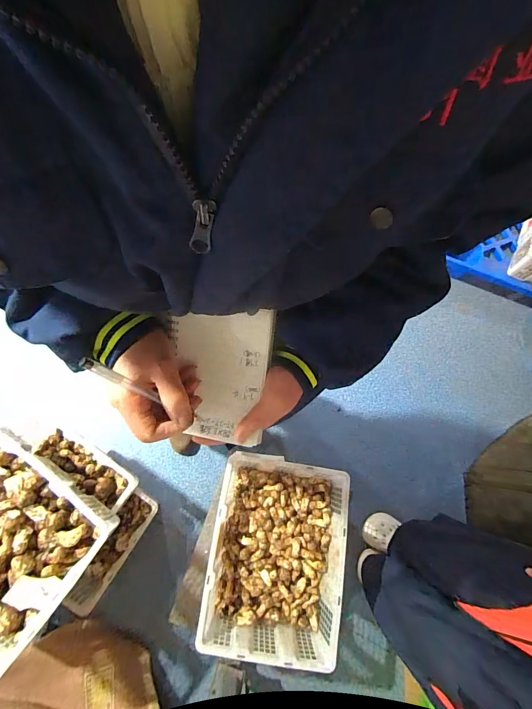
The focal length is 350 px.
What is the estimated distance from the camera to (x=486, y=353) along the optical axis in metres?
1.421

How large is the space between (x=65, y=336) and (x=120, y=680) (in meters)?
1.119

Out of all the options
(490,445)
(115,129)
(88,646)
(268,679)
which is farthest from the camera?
(490,445)

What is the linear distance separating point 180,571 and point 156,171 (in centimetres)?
126.1

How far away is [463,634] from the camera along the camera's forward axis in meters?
0.662

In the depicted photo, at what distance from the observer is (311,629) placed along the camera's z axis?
3.127ft

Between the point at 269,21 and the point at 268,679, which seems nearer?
the point at 269,21

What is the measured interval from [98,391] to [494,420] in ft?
4.968

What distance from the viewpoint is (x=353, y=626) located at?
44.38 inches

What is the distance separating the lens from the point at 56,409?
1.297m

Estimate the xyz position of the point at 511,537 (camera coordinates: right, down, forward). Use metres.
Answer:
(0.710, 0.530, 1.010)

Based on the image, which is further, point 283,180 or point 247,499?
point 247,499

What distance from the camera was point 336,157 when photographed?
0.477ft

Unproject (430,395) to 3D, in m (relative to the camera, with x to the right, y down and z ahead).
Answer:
(0.645, 0.161, 1.373)

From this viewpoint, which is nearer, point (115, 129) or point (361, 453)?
point (115, 129)

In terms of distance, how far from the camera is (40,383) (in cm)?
134.4

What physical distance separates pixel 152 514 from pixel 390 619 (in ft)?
2.365

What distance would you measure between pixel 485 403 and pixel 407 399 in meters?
0.300

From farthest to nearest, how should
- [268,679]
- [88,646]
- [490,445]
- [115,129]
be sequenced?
[490,445], [268,679], [88,646], [115,129]

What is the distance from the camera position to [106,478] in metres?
1.019

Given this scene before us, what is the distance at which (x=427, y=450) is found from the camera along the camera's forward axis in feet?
4.261

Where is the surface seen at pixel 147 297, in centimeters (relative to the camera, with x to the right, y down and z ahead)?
(-8.1, -3.9, 23.9)

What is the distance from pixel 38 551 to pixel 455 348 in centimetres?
151.2
